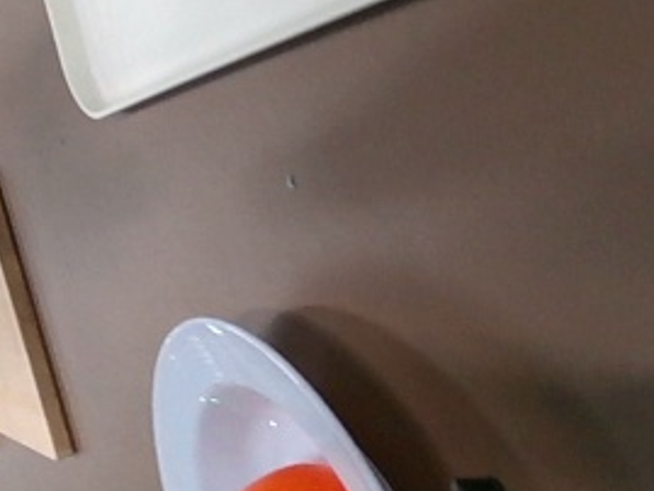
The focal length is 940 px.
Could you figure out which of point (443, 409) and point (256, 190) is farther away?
point (256, 190)

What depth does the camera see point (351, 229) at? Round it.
0.34 m from the camera.

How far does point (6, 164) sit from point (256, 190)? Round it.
Looks like 0.40 m.

